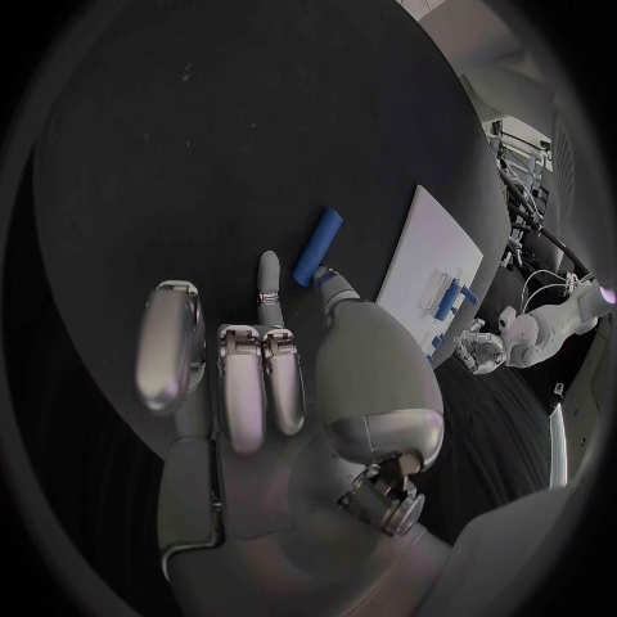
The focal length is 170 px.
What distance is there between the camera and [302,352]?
0.19m

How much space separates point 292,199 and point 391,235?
107mm

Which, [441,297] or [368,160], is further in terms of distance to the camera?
[441,297]

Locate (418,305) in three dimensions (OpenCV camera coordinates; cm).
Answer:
(18.2, -0.3, 24.0)

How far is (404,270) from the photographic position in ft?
0.60

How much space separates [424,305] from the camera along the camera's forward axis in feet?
0.77

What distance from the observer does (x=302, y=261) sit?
0.13m

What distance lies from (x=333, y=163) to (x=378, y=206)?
5.4 cm

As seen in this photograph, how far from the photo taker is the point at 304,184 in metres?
0.11

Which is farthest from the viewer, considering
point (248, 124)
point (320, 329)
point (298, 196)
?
point (320, 329)

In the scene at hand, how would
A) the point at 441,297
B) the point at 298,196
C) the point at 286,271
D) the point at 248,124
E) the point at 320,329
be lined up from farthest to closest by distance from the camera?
the point at 441,297 → the point at 320,329 → the point at 286,271 → the point at 298,196 → the point at 248,124

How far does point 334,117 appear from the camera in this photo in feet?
0.29

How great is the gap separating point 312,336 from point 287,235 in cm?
9.3

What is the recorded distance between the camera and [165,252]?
0.305 ft

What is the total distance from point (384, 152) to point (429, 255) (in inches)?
5.40

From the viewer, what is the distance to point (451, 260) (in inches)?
8.82

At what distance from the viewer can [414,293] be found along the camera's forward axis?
21.8 centimetres

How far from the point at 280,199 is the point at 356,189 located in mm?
61

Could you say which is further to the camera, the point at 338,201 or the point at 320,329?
the point at 320,329

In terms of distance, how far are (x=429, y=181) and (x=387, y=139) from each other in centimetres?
7.6

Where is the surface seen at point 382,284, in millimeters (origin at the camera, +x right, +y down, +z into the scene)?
(90, -21, 186)

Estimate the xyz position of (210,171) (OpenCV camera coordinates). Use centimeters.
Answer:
(-5.6, -6.6, 8.3)

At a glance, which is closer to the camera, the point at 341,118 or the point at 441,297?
the point at 341,118
